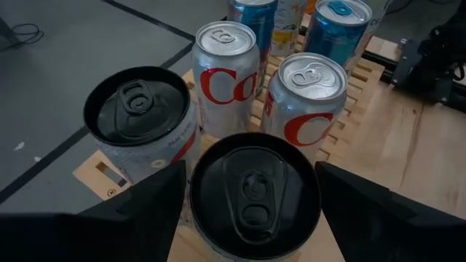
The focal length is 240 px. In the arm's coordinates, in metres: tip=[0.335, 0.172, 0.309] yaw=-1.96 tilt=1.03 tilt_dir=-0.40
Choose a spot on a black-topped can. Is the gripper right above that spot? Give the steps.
Black-topped can: at (253, 191)
Where the gripper would land: (256, 174)
Offset right in the image ≈ -0.002 m
Offset up in the image ≈ -0.012 m
Image right, in the arm's axes = (cos(yaw), sin(yaw)) = (cos(-1.96), sin(-1.96)) = (-0.379, -0.925)
Image up, in the arm's axes = (-sin(yaw), cos(yaw)) = (0.925, -0.379)
Move = offset right · image right + offset up · image up = -0.002 · (-0.379, -0.925) + (-0.012) · (0.925, -0.379) = (-0.010, 0.006) m
Goal = tip + move = (0.335, 0.172) + (-0.010, 0.006) = (0.325, 0.178) m
Distance to move = √((-0.010)² + 0.006²) = 0.012 m
Lined up (within 0.02 m)? 0.012 < 0.02, so yes
